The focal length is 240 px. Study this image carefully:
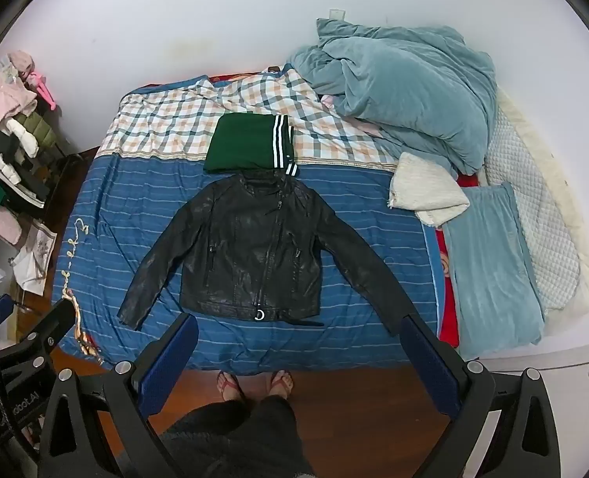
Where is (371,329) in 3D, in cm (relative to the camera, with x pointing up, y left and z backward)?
(-26.4, -22.2, -64.1)

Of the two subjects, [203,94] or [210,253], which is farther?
[203,94]

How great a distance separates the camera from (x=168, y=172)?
83.9 cm

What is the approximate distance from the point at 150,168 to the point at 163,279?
0.505m

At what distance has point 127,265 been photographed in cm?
67.6

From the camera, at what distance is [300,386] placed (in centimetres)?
98.0

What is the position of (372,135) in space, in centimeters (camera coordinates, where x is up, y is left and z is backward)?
(45.3, -33.5, -94.0)

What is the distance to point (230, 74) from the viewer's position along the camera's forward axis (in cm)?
115.0

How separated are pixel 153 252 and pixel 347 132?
88.8 cm

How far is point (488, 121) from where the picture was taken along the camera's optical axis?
2.322 feet

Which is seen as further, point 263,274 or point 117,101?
point 117,101

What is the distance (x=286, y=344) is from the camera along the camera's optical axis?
61.4 cm

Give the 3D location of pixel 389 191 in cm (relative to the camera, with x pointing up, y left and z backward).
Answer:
(18.2, -36.3, -86.0)

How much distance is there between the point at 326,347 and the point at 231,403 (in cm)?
51.8

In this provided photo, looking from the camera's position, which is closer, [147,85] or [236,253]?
[236,253]

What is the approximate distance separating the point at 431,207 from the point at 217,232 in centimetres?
77.4

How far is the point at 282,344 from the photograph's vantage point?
24.09 inches

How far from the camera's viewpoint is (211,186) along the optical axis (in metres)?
0.810

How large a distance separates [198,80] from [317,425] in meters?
1.936

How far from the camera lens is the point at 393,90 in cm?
71.1

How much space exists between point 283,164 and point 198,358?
0.702 metres
